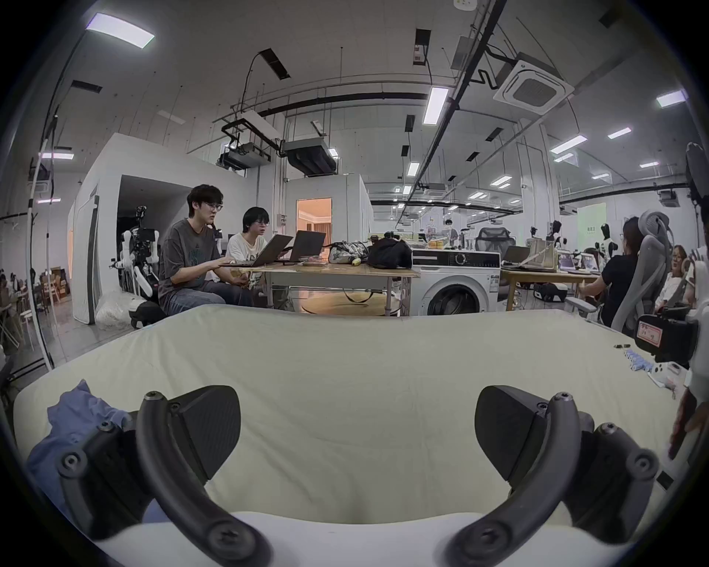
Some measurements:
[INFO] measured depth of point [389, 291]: 124 cm
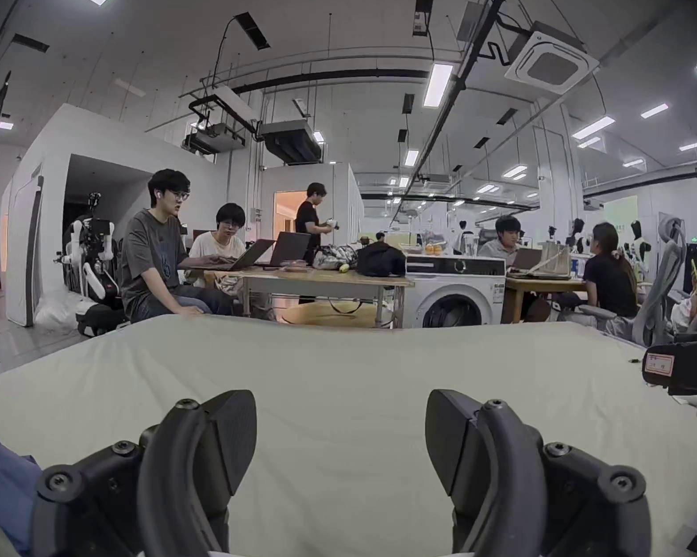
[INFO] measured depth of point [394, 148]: 762 cm
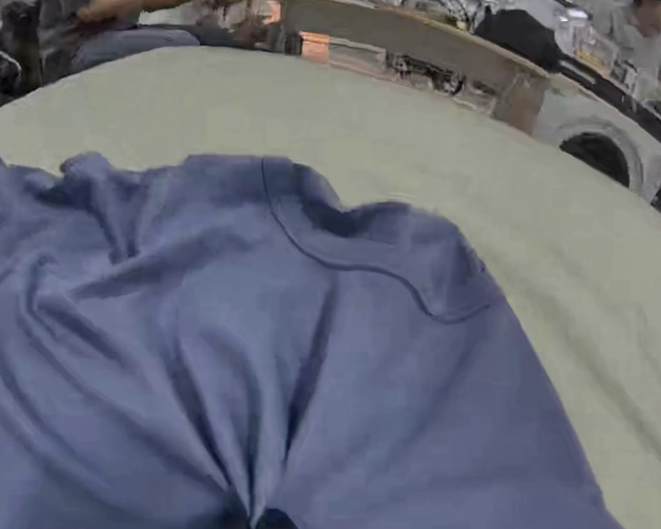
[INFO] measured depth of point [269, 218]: 23 cm
